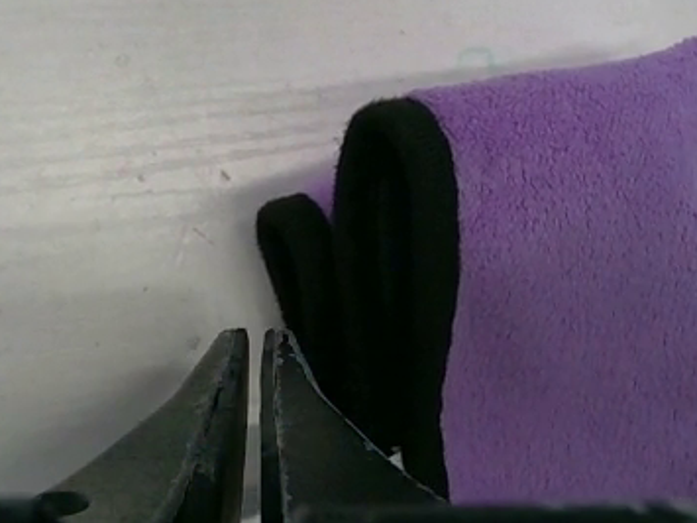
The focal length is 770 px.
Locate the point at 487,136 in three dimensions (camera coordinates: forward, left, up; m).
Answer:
(0.158, -0.028, 0.026)

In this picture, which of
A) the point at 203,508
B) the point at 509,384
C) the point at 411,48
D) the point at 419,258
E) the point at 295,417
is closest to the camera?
the point at 203,508

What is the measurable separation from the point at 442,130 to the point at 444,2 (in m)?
0.083

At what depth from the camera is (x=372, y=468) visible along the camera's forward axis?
0.276 ft

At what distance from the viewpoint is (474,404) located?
0.173m

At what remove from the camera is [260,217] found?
176mm

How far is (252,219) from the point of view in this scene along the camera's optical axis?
7.24 inches

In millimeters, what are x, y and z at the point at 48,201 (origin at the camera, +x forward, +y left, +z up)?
(162, 65, 13)

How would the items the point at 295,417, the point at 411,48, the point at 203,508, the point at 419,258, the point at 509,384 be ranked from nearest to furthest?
the point at 203,508 < the point at 295,417 < the point at 419,258 < the point at 509,384 < the point at 411,48

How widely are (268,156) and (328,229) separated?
3.0 cm

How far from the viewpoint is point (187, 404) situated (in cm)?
10.4

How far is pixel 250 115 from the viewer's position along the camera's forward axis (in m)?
0.186

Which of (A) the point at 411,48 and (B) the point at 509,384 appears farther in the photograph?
(A) the point at 411,48

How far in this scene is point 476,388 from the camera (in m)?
0.172

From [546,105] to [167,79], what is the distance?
0.087 meters

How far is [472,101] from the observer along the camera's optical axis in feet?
0.517

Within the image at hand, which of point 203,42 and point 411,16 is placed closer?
point 203,42

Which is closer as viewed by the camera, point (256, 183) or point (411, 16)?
point (256, 183)

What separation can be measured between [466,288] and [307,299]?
34 mm

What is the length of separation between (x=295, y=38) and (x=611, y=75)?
7.7 cm

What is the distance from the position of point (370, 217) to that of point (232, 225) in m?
0.038

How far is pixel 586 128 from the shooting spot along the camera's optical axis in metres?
0.172

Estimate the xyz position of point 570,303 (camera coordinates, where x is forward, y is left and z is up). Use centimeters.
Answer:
(17.7, -5.0, -0.9)
